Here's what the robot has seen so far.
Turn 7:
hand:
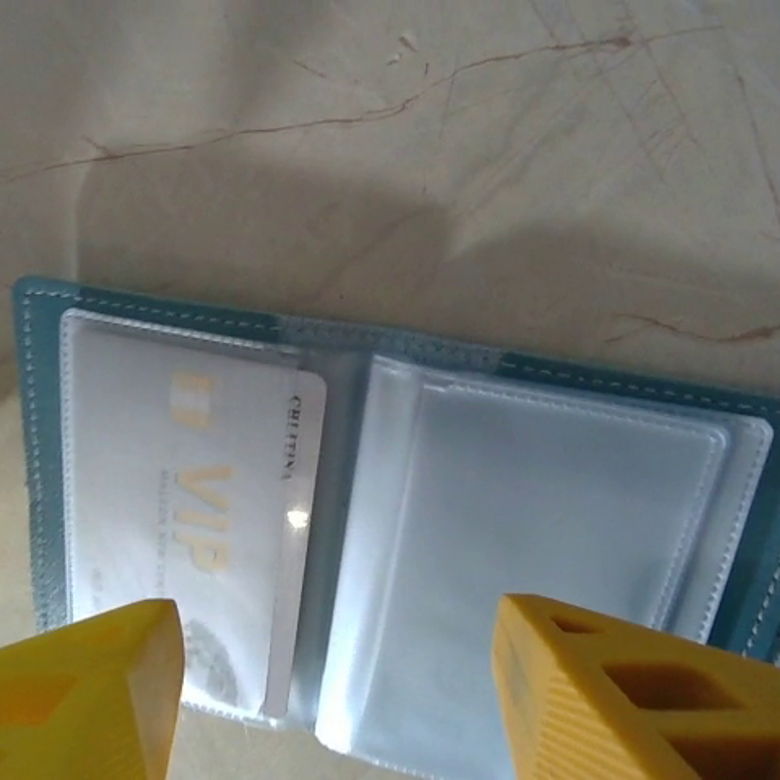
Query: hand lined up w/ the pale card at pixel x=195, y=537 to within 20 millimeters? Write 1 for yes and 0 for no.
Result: 0
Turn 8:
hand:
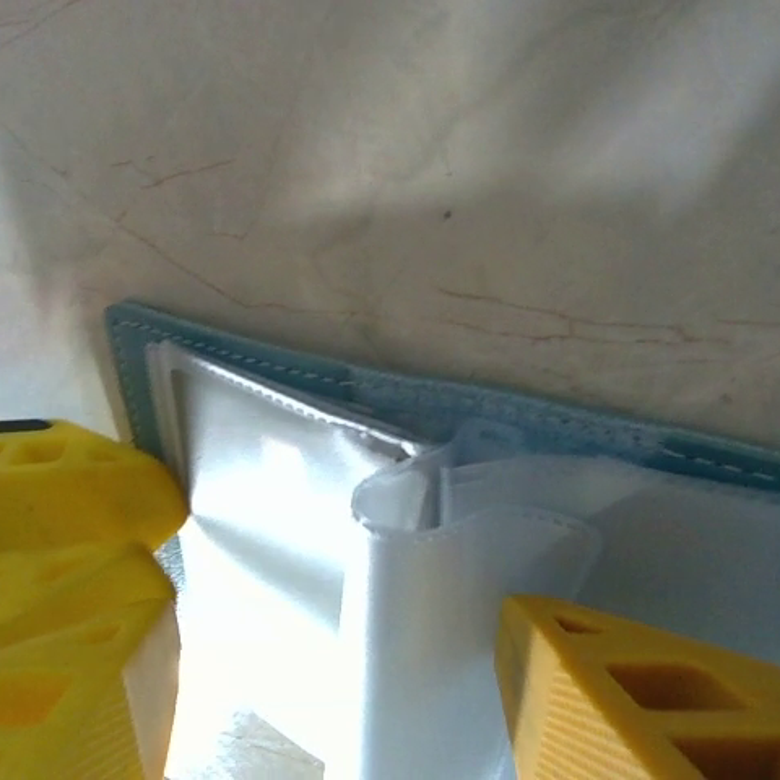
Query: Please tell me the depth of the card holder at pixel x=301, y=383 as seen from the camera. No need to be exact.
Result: It's roughly 106 millimeters from the lens.
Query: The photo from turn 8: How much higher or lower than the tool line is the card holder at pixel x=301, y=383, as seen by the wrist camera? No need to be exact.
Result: The card holder at pixel x=301, y=383 is 27 millimeters up.
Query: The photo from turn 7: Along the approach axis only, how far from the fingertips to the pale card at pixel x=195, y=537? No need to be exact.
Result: 42 millimeters along the approach axis.
